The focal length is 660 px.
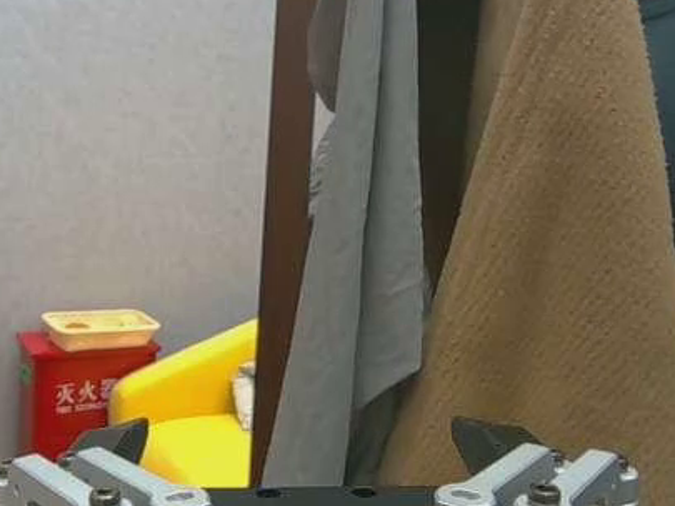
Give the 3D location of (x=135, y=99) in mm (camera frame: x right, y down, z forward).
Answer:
(-590, -450, 1882)

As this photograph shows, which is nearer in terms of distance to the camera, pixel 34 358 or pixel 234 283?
pixel 34 358

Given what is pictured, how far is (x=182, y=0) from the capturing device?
6.320ft

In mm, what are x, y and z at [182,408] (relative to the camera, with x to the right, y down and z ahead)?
(-395, 397, 1623)

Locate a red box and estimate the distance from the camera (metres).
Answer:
[80,388], 1.646 metres

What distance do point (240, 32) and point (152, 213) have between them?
0.635m

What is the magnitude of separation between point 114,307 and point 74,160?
1.447 feet

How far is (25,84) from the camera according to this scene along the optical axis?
66.59 inches

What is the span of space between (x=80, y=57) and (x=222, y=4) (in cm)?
47.7

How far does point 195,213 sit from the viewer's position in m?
2.031

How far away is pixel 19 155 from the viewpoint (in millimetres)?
1698

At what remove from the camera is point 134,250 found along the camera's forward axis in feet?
6.295

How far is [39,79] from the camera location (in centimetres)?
171.0

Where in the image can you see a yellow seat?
(190,431)

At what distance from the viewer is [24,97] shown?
66.61 inches

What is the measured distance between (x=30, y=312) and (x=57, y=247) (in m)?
0.197

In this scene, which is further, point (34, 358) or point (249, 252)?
point (249, 252)

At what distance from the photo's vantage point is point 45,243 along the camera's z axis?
1.760 metres
